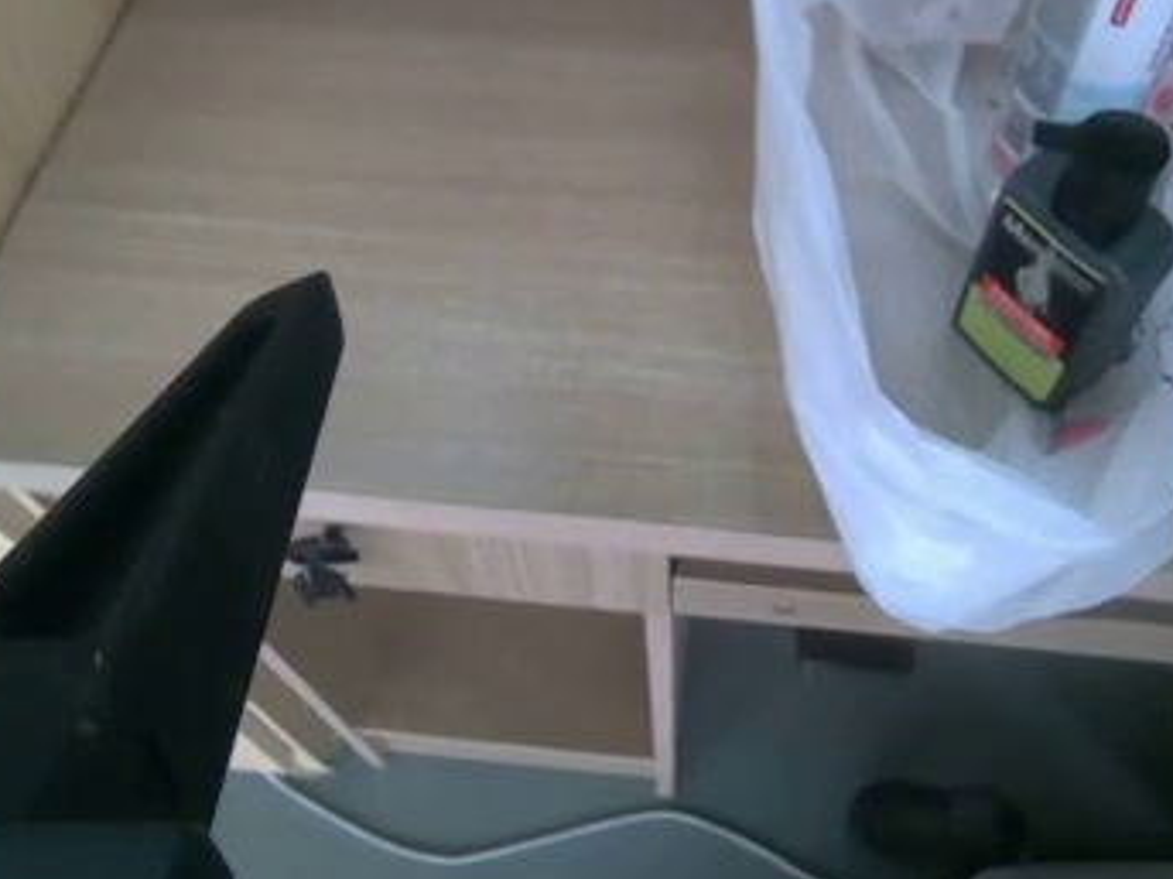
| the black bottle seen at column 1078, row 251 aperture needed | 63 mm |
